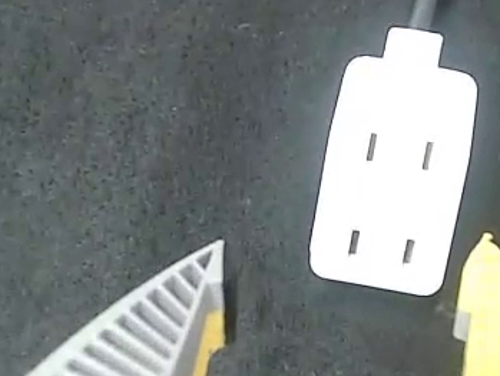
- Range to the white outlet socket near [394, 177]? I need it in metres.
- approximately 0.136 metres
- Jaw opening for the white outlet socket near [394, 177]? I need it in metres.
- approximately 0.029 metres
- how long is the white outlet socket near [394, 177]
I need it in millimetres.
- approximately 56 millimetres
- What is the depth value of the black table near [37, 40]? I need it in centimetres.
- approximately 15.4 centimetres
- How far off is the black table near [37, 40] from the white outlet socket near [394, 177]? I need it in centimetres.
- approximately 8.8 centimetres
